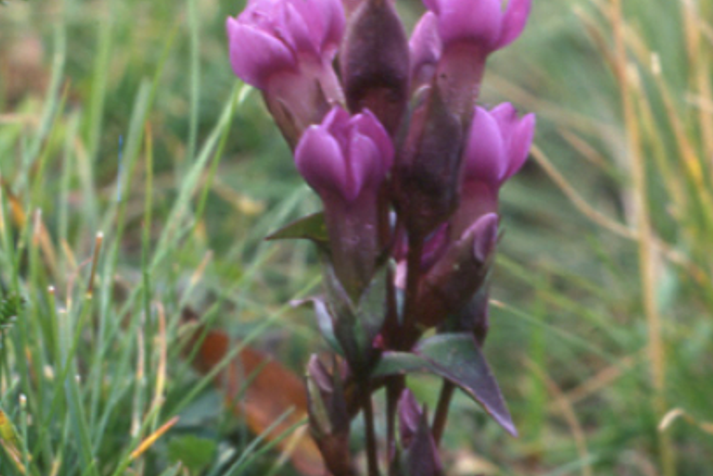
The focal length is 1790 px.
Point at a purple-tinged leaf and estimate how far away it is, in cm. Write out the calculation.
Position in the image: (453, 369)
Edges: (387, 352), (515, 427)
Size in the image = √((515 − 387)² + (427 − 352)²) = 148 px
Real size ≈ 2.0 cm
Distance from the camera = focal length × real size / size in the image = 1790 × 2.0 / 148 = 24.2 cm
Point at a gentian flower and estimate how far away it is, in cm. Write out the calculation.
Position in the image: (348, 187)
Edges: (341, 108), (359, 294)
Size in the image = √((359 − 341)² + (294 − 108)²) = 187 px
Real size ≈ 2.5 cm
Distance from the camera = focal length × real size / size in the image = 1790 × 2.5 / 187 = 23.9 cm
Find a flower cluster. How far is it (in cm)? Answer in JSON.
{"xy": [392, 88], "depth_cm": 23.9}
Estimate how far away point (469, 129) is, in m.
0.244
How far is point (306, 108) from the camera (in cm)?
24.7
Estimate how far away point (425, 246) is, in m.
0.252
